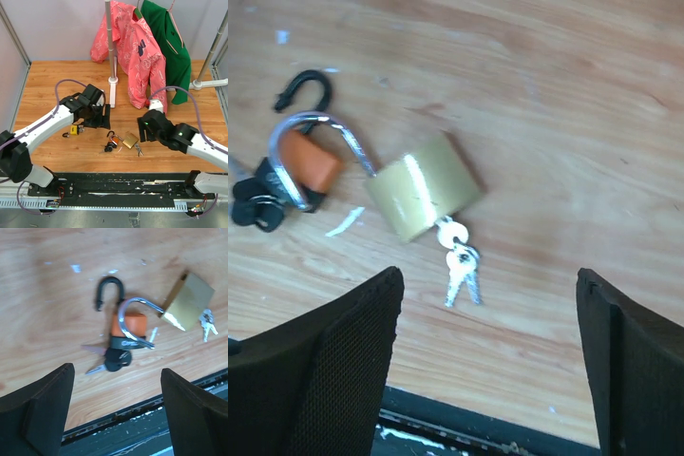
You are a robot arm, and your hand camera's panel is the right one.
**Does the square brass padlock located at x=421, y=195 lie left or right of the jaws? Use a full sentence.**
With respect to the fingers, the square brass padlock located at x=421, y=195 is located on the left.

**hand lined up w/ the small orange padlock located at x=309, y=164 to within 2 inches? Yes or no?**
No.

